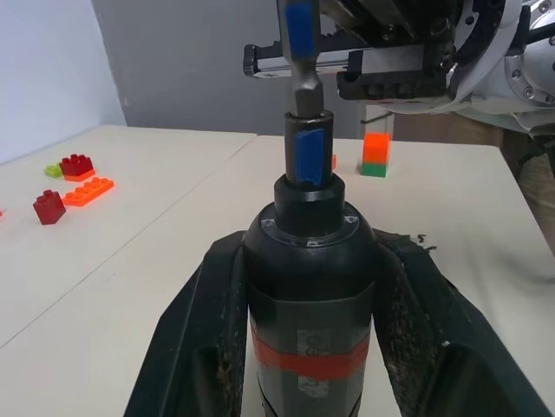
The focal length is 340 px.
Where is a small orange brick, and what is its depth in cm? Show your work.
Position in the image: (376, 142)
Edge pixels: (363, 147), (389, 148)
Size in pixels = sqrt((389 - 363)^2 + (148 - 147)^2) = 26 px
Physical size: about 3.2 cm
Depth = focal length * physical size / size in pixels = 340 * 3.2 / 26 = 41.8 cm
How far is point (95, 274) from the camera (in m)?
0.32
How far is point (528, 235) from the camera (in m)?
0.32
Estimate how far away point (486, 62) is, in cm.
11.6
